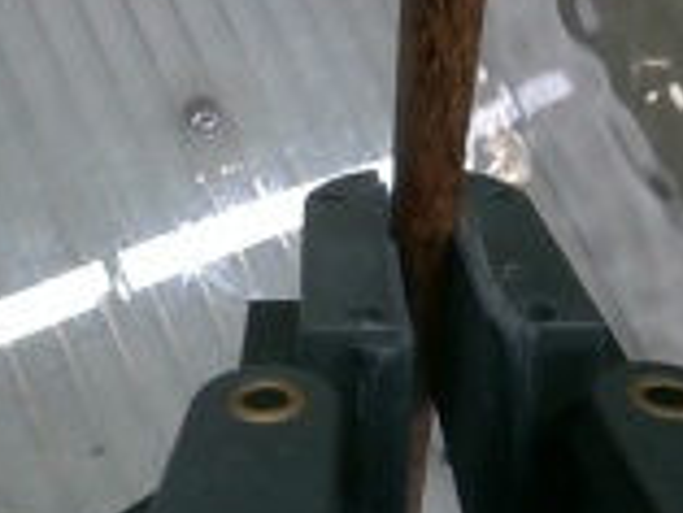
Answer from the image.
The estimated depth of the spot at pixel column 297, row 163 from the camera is 21.5 centimetres.
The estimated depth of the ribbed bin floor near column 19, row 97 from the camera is 20.2 centimetres.
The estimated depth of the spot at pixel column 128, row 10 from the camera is 21.4 centimetres.
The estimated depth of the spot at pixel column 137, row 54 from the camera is 21.2 centimetres.
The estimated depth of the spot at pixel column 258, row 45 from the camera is 22.0 centimetres.
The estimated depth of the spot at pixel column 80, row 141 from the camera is 20.3 centimetres.
